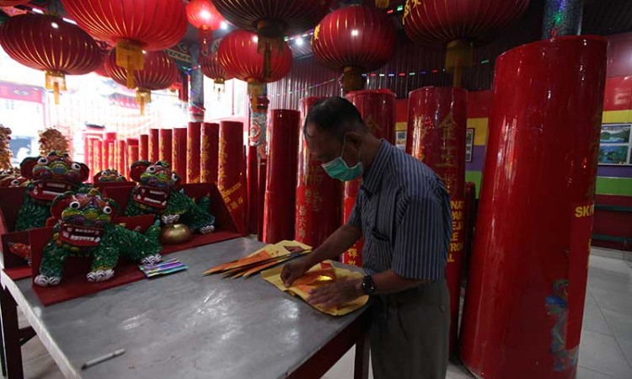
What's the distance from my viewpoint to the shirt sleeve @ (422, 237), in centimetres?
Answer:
Around 109.2cm.
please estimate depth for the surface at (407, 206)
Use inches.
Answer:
The surface at (407, 206) sits about 43.4in away.
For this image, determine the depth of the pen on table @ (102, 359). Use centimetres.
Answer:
I'd estimate 94.7cm.
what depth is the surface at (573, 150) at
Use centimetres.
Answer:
161.5cm.
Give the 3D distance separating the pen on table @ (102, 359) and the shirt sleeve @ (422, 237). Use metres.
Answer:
They're about 0.946m apart.
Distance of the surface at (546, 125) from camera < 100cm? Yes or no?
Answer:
no
